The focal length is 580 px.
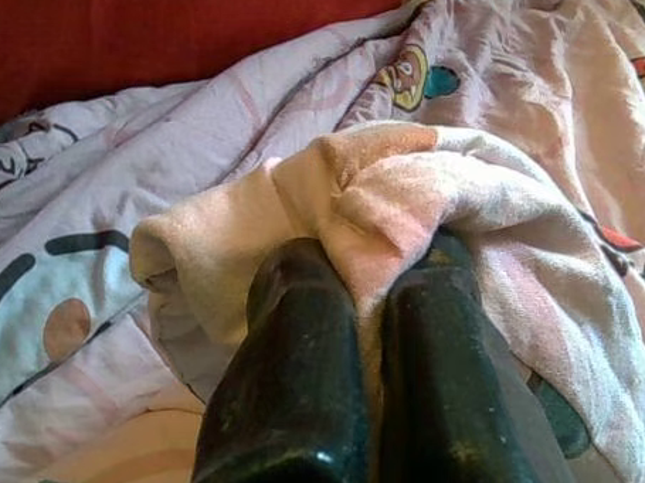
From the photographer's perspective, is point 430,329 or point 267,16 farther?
point 267,16

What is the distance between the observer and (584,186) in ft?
1.457

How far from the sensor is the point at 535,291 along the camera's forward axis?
0.357 feet

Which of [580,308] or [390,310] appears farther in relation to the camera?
[580,308]

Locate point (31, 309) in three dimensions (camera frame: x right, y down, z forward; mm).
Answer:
(-156, 37, 302)

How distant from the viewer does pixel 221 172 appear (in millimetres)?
381

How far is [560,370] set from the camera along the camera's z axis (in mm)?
106

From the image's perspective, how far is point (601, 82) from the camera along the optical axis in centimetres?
53.2

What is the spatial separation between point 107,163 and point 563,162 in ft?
1.118

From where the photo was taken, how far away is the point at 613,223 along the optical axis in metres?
0.421

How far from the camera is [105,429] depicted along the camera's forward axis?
0.932ft

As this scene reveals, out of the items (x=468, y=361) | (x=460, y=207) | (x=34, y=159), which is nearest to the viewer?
(x=468, y=361)

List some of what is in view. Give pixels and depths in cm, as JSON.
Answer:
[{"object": "blanket", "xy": [359, 190], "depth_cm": 9.2}]

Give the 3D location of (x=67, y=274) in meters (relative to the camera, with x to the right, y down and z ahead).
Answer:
(-0.142, 0.018, 0.313)

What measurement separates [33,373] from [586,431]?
0.922 feet

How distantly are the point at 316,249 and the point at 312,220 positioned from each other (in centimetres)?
1.1

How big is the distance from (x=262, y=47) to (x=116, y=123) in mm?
162

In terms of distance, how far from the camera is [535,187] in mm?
112
